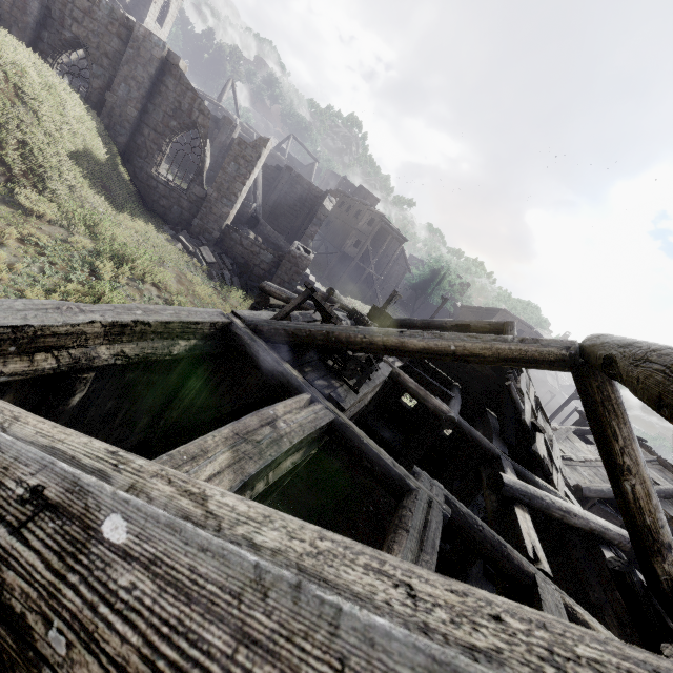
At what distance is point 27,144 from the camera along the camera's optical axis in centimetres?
1023

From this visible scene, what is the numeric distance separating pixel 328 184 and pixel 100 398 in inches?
2577

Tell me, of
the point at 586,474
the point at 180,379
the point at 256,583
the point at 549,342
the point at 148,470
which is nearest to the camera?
the point at 256,583

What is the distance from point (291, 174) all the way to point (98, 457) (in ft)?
122

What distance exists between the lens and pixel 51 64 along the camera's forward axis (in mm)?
14766

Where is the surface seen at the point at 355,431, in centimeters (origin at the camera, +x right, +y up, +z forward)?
(31, -150, 530)

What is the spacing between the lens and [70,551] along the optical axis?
2.08 feet

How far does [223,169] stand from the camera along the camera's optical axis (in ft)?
53.2

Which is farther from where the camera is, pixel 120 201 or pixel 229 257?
pixel 229 257

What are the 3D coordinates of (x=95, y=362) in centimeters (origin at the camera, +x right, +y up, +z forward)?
(-292, -31, 407)

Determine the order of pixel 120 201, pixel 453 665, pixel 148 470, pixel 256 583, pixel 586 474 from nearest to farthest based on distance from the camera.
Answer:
pixel 453 665
pixel 256 583
pixel 148 470
pixel 120 201
pixel 586 474

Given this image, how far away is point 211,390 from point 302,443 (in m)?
3.86

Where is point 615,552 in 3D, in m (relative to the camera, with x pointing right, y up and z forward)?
(6.63, -5.13, 8.00)

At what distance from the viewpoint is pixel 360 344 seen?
208 inches

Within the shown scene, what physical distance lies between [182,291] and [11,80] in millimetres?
7197

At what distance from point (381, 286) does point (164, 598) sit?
1812 inches

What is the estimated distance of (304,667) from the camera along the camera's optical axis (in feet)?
1.48

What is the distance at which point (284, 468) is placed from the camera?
4.40 metres

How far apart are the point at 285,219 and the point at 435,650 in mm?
37747

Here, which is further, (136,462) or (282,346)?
(282,346)

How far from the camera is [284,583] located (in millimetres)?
549

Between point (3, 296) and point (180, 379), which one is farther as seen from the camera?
point (3, 296)

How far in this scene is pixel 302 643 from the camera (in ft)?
1.55
